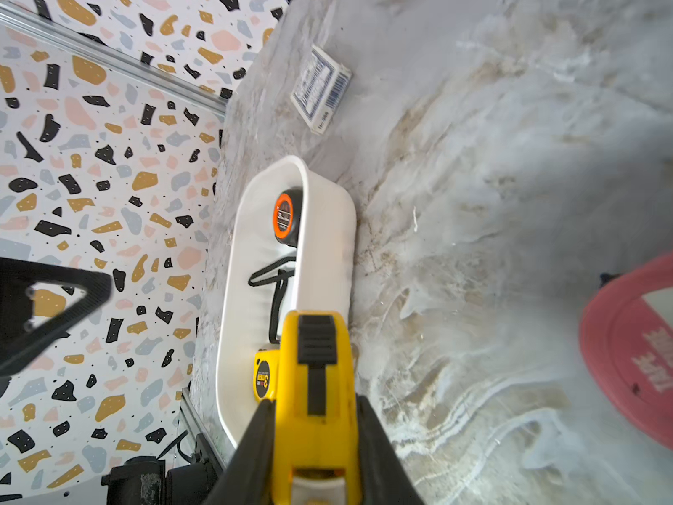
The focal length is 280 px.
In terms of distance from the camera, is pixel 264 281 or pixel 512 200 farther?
pixel 264 281

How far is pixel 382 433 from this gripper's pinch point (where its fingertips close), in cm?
2.7

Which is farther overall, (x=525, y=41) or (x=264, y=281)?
(x=264, y=281)

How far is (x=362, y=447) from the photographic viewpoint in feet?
0.244

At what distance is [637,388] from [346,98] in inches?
11.49

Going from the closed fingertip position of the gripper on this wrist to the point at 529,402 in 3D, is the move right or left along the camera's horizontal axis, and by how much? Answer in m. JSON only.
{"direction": "right", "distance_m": 0.099}

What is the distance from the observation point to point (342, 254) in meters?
0.238

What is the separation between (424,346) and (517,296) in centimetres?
6.4

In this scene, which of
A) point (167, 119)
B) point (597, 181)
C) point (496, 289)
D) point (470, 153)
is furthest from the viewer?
point (167, 119)

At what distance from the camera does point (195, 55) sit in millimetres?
636

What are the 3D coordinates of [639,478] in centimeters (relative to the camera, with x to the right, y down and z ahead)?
(11.2, 7.9, 11.6)

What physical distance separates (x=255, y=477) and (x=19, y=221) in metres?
0.800

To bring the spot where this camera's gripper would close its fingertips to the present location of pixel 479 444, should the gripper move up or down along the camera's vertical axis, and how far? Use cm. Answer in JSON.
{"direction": "down", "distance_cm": 4.5}

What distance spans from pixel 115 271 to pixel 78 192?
0.182 metres

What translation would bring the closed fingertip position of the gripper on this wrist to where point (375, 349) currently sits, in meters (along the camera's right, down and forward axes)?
(0.036, 0.020, 0.128)

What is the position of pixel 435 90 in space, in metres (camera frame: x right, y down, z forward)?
(0.071, -0.110, 0.213)

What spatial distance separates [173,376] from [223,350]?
505 millimetres

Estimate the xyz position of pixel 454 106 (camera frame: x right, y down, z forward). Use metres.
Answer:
(0.079, -0.092, 0.199)

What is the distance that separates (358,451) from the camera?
74 mm

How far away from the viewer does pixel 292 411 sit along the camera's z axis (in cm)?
7.0

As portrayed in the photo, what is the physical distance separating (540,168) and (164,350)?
800mm

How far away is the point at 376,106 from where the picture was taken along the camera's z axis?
0.858 feet

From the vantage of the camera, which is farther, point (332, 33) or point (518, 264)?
point (332, 33)

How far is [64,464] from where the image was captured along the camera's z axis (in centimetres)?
55.5

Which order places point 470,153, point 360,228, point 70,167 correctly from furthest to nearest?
point 70,167 → point 360,228 → point 470,153

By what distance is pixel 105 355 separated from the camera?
607 millimetres

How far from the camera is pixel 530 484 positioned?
14.0 cm
